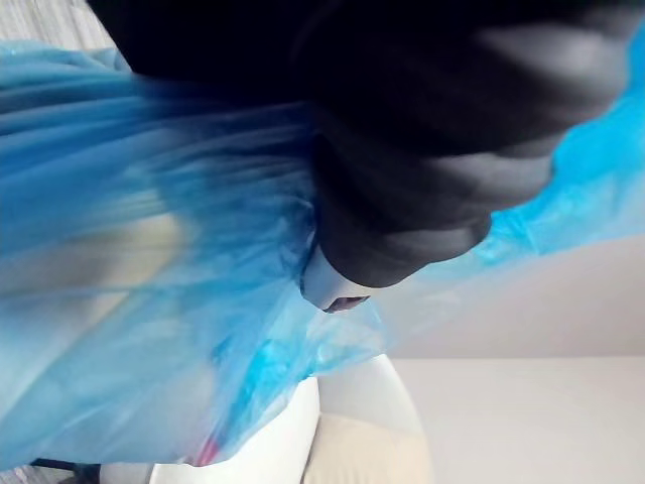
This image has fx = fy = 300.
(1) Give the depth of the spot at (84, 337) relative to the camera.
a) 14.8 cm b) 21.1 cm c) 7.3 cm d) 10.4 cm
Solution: d
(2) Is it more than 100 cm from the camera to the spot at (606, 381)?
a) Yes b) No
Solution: a
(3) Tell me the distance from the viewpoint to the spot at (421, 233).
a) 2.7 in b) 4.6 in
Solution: a
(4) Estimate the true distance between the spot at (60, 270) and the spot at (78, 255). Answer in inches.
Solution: 0.3 in
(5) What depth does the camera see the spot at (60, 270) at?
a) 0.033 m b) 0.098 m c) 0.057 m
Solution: b
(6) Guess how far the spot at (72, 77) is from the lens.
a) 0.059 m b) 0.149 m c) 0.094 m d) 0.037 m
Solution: c
